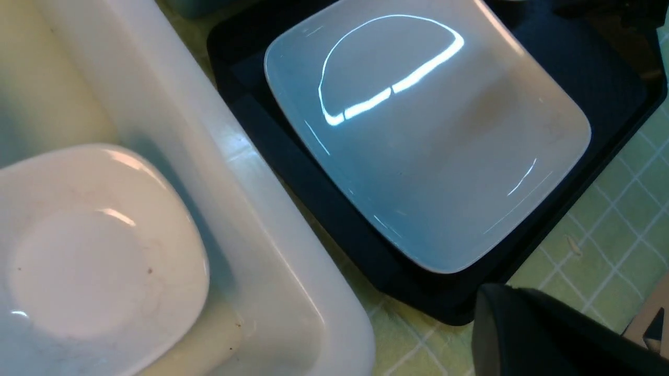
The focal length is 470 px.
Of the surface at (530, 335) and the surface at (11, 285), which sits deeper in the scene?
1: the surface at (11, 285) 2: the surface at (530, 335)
1: the surface at (11, 285)
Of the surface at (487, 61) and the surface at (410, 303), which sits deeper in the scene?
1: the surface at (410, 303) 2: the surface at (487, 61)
2: the surface at (487, 61)
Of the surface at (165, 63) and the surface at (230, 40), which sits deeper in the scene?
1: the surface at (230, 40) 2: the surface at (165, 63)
1: the surface at (230, 40)
